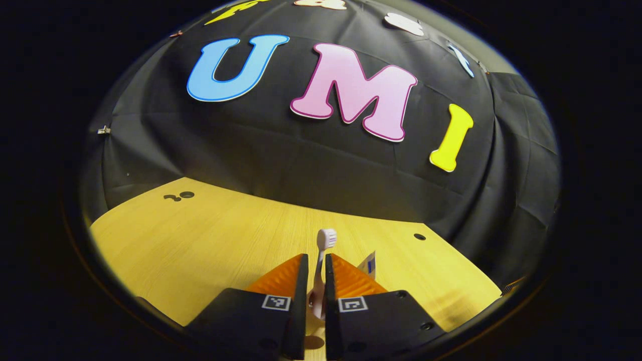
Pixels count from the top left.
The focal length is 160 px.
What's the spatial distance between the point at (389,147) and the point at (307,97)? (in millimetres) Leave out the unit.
301
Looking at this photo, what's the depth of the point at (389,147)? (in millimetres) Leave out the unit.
460
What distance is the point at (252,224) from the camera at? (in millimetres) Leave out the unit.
367
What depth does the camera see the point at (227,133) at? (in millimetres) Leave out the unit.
409
